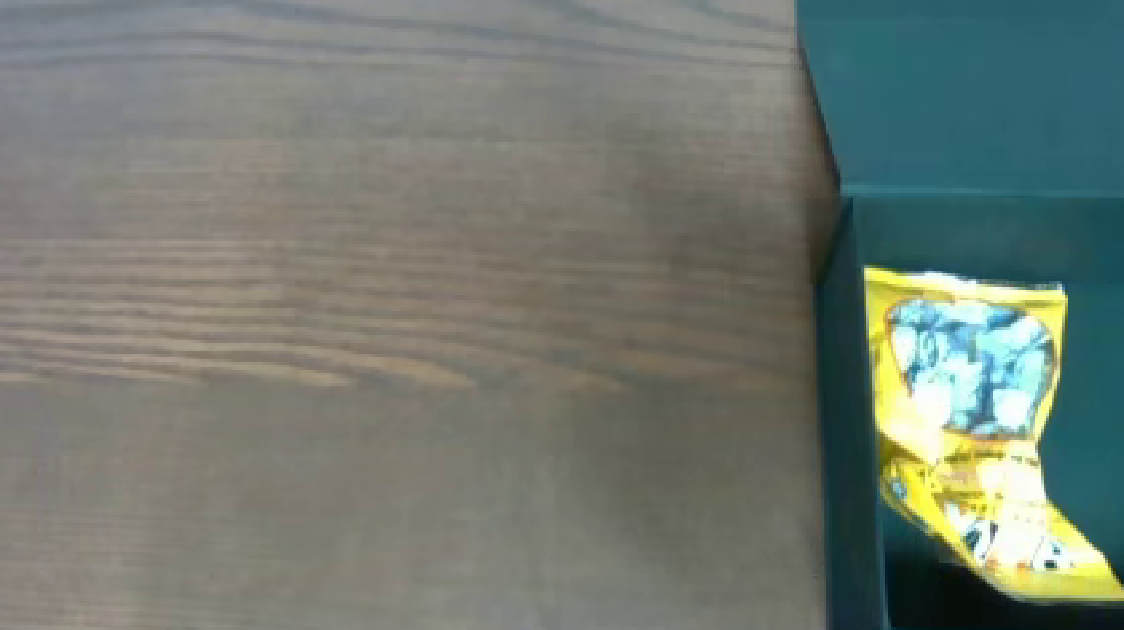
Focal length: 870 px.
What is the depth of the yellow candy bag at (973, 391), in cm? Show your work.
True span ≈ 14.5 cm
Endpoints: (949, 276), (1016, 597)
Span in the image = √((1016 - 949)² + (597 - 276)²) = 328 px
Depth = focal length × true span / span in the image = 870 × 14.5 / 328 = 38.5 cm
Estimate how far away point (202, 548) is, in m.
0.40
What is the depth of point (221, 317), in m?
0.43
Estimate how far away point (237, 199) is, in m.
0.46
